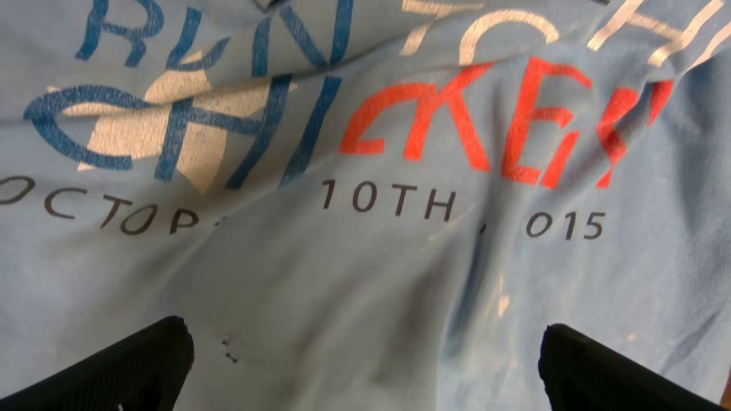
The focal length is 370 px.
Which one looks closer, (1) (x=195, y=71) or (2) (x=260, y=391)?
(1) (x=195, y=71)

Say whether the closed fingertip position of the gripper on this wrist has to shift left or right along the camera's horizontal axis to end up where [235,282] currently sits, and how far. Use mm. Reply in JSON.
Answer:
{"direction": "left", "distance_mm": 57}

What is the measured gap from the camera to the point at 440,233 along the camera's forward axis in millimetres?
171

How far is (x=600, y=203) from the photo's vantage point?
17.6 cm

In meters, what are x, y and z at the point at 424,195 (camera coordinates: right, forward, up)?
(0.026, 0.167, 0.005)

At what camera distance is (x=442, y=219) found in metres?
0.170

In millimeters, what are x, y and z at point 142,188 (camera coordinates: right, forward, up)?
(-94, 154, 7)

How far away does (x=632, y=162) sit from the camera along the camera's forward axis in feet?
0.572

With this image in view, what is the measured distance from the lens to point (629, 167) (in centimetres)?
17.4

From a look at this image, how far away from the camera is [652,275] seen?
187mm

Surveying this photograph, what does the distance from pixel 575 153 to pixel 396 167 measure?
84mm

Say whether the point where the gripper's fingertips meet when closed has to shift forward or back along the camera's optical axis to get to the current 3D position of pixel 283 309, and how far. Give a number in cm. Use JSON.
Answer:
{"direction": "forward", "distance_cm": 7.4}

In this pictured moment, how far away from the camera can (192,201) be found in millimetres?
156

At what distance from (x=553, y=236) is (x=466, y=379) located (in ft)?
0.273

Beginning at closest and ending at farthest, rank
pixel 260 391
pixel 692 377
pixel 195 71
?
pixel 195 71
pixel 260 391
pixel 692 377

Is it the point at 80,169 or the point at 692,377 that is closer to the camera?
the point at 80,169

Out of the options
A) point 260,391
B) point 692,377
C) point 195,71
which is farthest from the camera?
point 692,377

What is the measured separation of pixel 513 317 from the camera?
0.183 meters

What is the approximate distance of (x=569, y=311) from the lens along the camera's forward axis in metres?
0.185

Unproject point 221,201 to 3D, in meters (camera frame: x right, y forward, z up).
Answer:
(-0.062, 0.158, 0.002)

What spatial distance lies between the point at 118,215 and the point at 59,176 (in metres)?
0.026

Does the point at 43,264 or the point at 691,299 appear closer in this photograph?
the point at 43,264

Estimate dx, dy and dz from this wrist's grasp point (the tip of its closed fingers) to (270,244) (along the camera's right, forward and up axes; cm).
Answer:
(-4.2, 6.8, 1.7)

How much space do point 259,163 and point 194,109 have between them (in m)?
0.034

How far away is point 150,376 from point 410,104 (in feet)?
0.428

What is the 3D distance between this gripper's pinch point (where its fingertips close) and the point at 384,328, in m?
0.085

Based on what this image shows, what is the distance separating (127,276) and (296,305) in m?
0.074
